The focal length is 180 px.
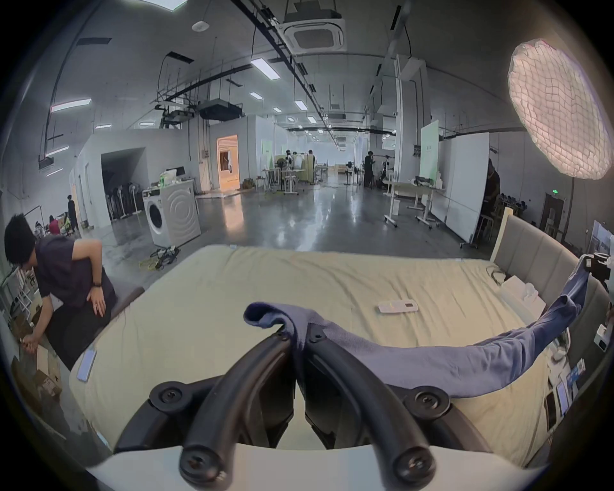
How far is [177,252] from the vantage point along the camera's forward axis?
1915mm

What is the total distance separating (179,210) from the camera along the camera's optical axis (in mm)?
1983

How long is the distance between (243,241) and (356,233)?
1596mm

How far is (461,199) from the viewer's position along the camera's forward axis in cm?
233.4

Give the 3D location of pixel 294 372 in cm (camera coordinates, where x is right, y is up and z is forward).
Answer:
(-0.7, -6.8, 8.3)

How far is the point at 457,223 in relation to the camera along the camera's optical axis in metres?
2.484

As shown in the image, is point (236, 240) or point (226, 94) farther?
point (226, 94)

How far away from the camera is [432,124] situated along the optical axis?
269.3cm

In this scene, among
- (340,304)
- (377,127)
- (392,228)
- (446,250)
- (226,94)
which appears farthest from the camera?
(377,127)

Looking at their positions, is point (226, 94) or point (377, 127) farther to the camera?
point (377, 127)

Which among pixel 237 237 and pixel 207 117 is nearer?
pixel 237 237

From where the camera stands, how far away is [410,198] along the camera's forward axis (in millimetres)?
5097

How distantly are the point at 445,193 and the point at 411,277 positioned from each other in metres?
3.421

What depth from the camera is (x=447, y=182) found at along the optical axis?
2.828 meters

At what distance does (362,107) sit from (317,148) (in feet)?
8.466

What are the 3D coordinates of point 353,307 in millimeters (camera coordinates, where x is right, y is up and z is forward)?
(162, -215, 600)

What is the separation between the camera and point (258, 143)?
593.9 centimetres

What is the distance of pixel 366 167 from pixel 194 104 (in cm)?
687.0

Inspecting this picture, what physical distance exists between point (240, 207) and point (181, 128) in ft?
17.089

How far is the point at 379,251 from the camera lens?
205.9cm

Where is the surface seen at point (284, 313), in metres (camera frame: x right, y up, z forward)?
(-0.013, -0.038, 0.099)

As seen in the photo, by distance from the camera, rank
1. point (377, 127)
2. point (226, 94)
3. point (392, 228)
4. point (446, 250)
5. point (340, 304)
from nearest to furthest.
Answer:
point (340, 304), point (446, 250), point (392, 228), point (226, 94), point (377, 127)

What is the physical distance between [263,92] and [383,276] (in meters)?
7.597
